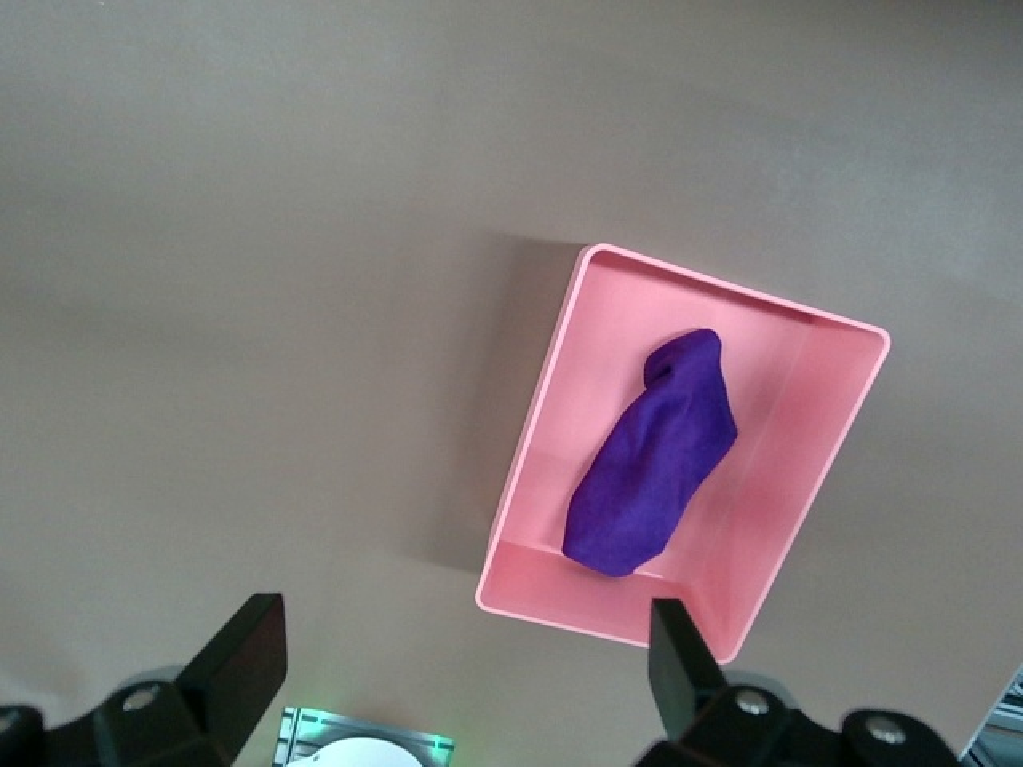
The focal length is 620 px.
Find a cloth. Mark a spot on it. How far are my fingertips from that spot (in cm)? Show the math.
Where the fingertips would meet: at (474, 611), depth: about 16.4 cm
Cloth: at (656, 454), depth: about 56.1 cm
Ahead = object depth - fingertip depth = 56.1 - 16.4 = 39.7 cm
Right of the fingertips: about 13.8 cm
Down from the fingertips: about 0.2 cm
Distance = sqrt(ahead^2 + right^2 + down^2) = sqrt(39.7^2 + 13.8^2 + 0.2^2) = 42.0 cm
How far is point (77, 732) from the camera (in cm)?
10.4
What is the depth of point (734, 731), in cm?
9.8
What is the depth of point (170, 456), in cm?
58.9
